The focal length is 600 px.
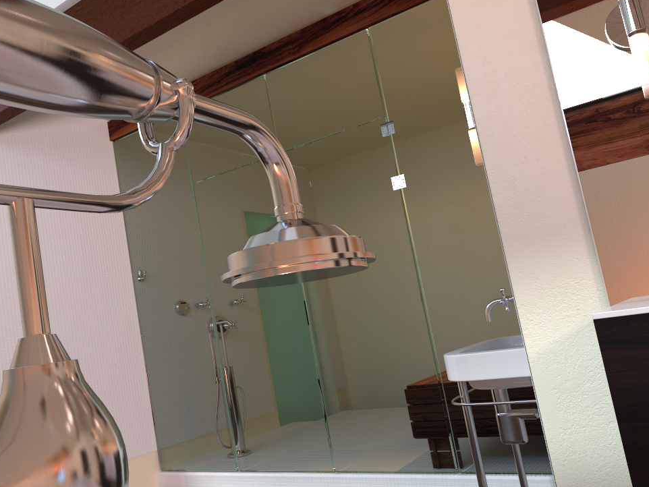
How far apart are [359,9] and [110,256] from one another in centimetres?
218

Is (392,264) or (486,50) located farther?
(392,264)

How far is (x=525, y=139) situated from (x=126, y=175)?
3.10 meters

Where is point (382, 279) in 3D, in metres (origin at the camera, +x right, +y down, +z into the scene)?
(0.29, 0.18, 2.99)

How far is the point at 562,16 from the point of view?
159 cm

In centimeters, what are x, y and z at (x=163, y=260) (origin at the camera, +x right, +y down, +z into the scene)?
(-104, 11, 385)

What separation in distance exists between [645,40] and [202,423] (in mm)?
3128

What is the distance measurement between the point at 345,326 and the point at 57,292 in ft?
5.72

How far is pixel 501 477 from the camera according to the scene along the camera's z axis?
104 inches

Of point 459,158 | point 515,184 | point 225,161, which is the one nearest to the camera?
point 515,184

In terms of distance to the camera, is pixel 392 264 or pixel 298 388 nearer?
pixel 392 264

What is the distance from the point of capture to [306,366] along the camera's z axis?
3.24 meters

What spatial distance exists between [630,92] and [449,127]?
4.56ft

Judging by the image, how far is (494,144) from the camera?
65.6 inches

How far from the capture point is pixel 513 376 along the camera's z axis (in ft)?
5.79

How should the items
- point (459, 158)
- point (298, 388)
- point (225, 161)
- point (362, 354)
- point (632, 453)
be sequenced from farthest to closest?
point (225, 161) → point (298, 388) → point (362, 354) → point (459, 158) → point (632, 453)

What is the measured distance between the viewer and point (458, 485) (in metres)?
2.75

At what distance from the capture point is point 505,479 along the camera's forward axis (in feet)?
8.64

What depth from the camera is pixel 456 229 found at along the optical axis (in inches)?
110

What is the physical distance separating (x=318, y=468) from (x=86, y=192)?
7.44 ft

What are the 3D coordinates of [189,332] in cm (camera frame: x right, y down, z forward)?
(-85, 56, 371)

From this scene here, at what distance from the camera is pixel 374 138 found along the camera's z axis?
10.1ft

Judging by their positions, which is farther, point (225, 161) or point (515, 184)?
point (225, 161)
